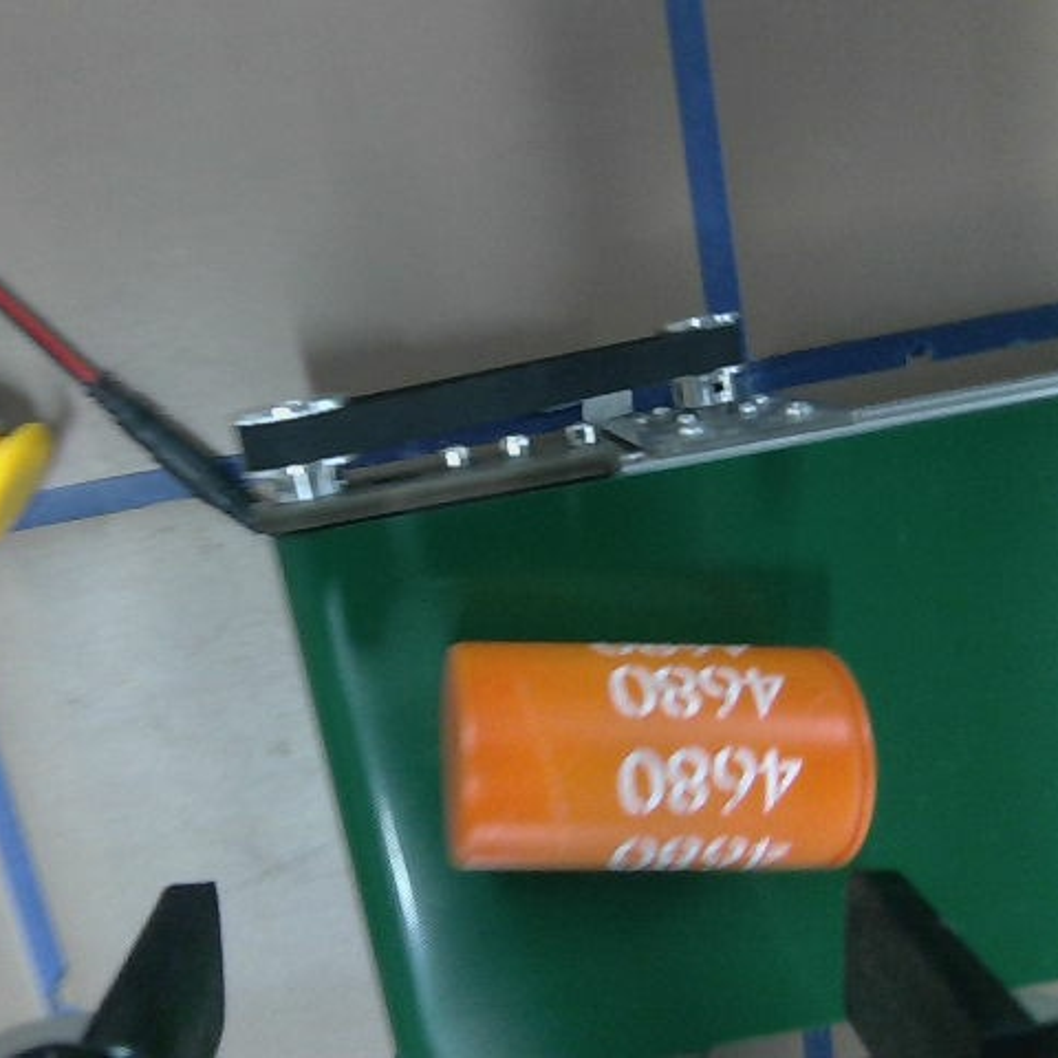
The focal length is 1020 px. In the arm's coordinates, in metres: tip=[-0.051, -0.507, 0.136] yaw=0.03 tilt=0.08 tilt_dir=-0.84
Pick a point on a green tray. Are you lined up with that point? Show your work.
Green tray: pixel (955, 552)
Going straight down, the gripper lands at: (499, 791)
Error right in the picture ≈ 0.106 m
Error up in the picture ≈ 0.038 m
Picture right, in the arm's axes = (cos(yaw), sin(yaw)) = (cos(0.03), sin(0.03)) = (1.000, 0.030)
Picture up, in the arm's axes = (-sin(yaw), cos(yaw)) = (-0.030, 1.000)
Move = error right × picture right + error up × picture up = 0.106 × (1.000, 0.030) + 0.038 × (-0.030, 1.000) = (0.105, 0.041) m
Goal = tip + move = (-0.051, -0.507) + (0.105, 0.041) = (0.054, -0.466) m
Length of the move = √(0.105² + 0.041²) = 0.113 m
Lined up (within 0.02 m)? 0.113 ≥ 0.02, so no
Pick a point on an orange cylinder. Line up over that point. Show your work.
Orange cylinder: pixel (594, 754)
Going straight down, the gripper lands at: (499, 791)
Error right in the picture ≈ 0.019 m
Error up in the picture ≈ 0.005 m
Picture right, in the arm's axes = (cos(yaw), sin(yaw)) = (cos(0.03), sin(0.03)) = (1.000, 0.030)
Picture up, in the arm's axes = (-sin(yaw), cos(yaw)) = (-0.030, 1.000)
Move = error right × picture right + error up × picture up = 0.019 × (1.000, 0.030) + 0.005 × (-0.030, 1.000) = (0.019, 0.006) m
Goal = tip + move = (-0.051, -0.507) + (0.019, 0.006) = (-0.032, -0.501) m
Length of the move = √(0.019² + 0.006²) = 0.01992 m
Already lined up (within 0.02 m)? 0.01992 < 0.02, so yes
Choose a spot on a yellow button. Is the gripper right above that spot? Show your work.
Yellow button: pixel (5, 472)
Going straight down, the gripper lands at: (499, 791)
Error right in the picture ≈ -0.116 m
Error up in the picture ≈ 0.058 m
Picture right, in the arm's axes = (cos(yaw), sin(yaw)) = (cos(0.03), sin(0.03)) = (1.000, 0.030)
Picture up, in the arm's axes = (-sin(yaw), cos(yaw)) = (-0.030, 1.000)
Move = error right × picture right + error up × picture up = -0.116 × (1.000, 0.030) + 0.058 × (-0.030, 1.000) = (-0.118, 0.055) m
Goal = tip + move = (-0.051, -0.507) + (-0.118, 0.055) = (-0.169, -0.452) m
Length of the move = √((-0.118)² + 0.055²) = 0.130 m
Lined up (within 0.02 m)? 0.130 ≥ 0.02, so no
